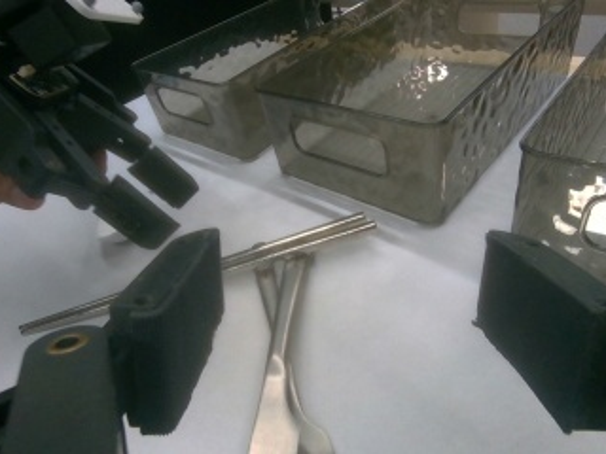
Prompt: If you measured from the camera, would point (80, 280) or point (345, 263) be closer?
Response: Point (345, 263)

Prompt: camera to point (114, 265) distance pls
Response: 30.6 cm

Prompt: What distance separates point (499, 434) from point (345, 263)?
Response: 12.4 cm

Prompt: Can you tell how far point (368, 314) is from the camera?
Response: 22.9 cm

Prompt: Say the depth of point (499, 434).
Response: 17.1 cm

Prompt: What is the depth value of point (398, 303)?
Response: 23.1 cm

